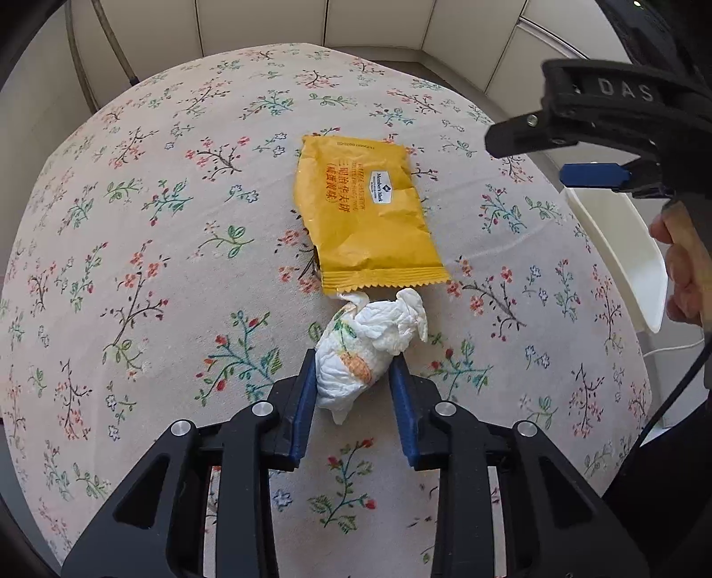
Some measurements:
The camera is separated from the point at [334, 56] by 27 centimeters.
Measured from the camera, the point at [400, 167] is 16 centimeters away.
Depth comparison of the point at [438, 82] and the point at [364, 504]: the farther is the point at [438, 82].
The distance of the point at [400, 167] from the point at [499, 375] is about 14 centimeters.
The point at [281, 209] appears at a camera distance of 16 centimeters.
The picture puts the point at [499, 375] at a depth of 13 centimeters.
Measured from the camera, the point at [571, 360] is 14 centimeters away.
